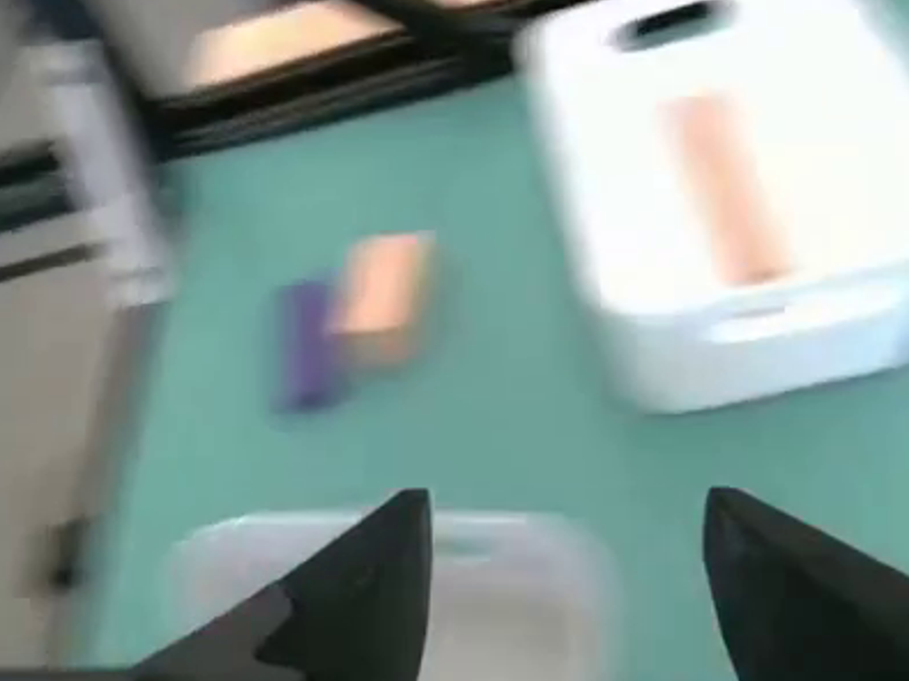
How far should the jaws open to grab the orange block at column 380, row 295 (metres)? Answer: 0.040
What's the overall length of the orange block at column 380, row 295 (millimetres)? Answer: 66
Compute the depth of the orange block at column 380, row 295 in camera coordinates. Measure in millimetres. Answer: 350
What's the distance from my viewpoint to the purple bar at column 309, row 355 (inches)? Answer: 14.2
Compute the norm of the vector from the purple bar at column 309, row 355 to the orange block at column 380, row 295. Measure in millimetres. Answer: 46
